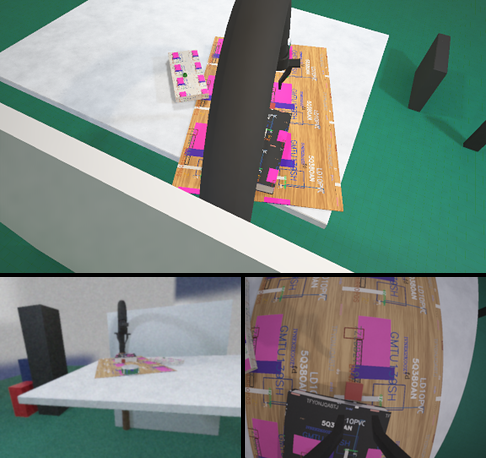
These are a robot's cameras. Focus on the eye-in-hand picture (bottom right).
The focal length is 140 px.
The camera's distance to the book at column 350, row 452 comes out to 202 mm.
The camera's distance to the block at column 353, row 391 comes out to 213 mm.
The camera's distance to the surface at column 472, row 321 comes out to 296 mm.
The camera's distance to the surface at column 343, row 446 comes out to 200 mm.
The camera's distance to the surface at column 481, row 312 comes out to 1114 mm.
